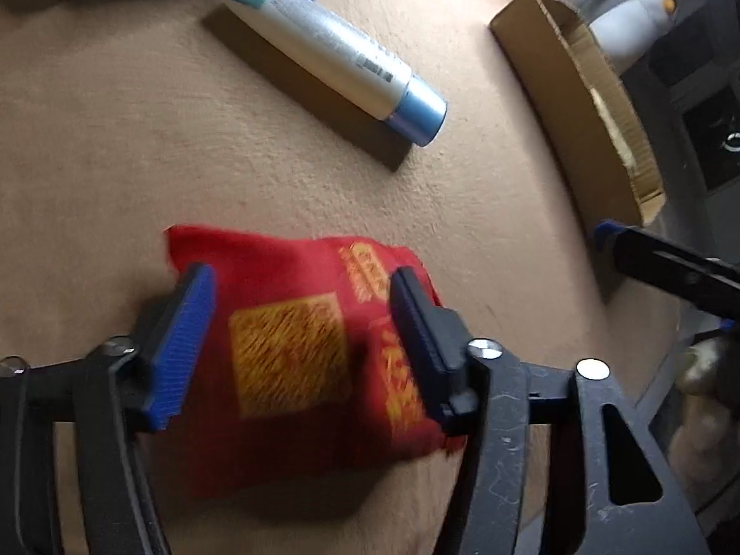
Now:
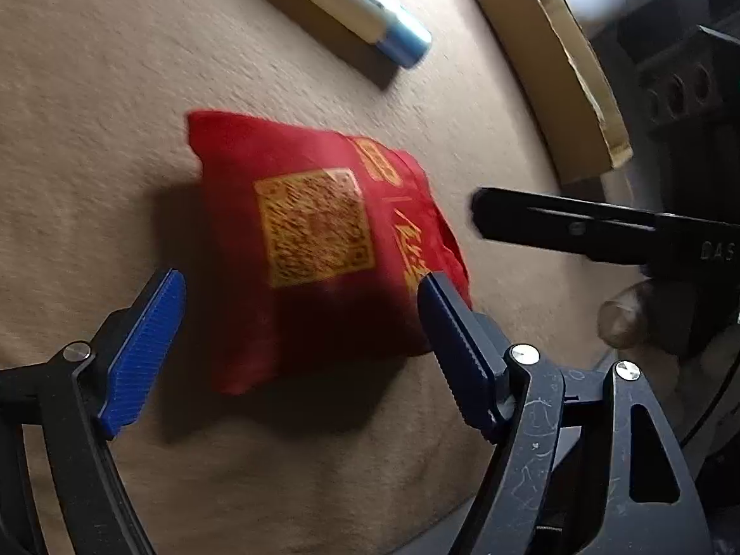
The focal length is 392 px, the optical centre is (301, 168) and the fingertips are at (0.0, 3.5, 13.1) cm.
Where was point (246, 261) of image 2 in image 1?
[218, 395]
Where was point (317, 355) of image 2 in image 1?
[291, 468]
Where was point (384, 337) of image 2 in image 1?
[360, 454]
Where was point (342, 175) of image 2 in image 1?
[322, 304]
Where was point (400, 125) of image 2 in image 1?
[411, 210]
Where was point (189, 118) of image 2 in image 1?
[169, 234]
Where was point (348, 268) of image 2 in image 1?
[324, 400]
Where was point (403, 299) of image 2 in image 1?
[384, 427]
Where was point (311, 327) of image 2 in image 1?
[283, 447]
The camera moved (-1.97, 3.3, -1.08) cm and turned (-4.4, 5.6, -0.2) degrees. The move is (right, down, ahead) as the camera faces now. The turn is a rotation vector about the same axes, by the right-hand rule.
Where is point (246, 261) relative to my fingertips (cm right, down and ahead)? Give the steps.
Same point in image 1: (218, 395)
Lens distortion: too large to triangulate
Depth by eye ≈ 12.5 cm
Right of the camera = (x − centre x) × depth / focal length = (246 − 301) × 12.5 / 392 = -1.8 cm
Down from the camera = (y − centre y) × depth / focal length = (261 − 168) × 12.5 / 392 = 3.0 cm
From the fingertips = (right, down, depth) − fingertips = (-1.8, 3.0, 12.5) − (0.0, 3.5, 13.1) = (-1.8, -0.5, -0.6) cm
Between the fingers? yes
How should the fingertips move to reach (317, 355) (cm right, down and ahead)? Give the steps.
Same point in image 1: (291, 468)
Lens distortion: too large to triangulate
Depth by eye ≈ 12.6 cm
Right of the camera ≈ 0.6 cm
Down from the camera ≈ 6.5 cm
From the fingertips = (right, down, depth) − fingertips = (0.6, 6.5, 12.6) − (0.0, 3.5, 13.1) = (0.6, 3.0, -0.5) cm
Between the fingers? no
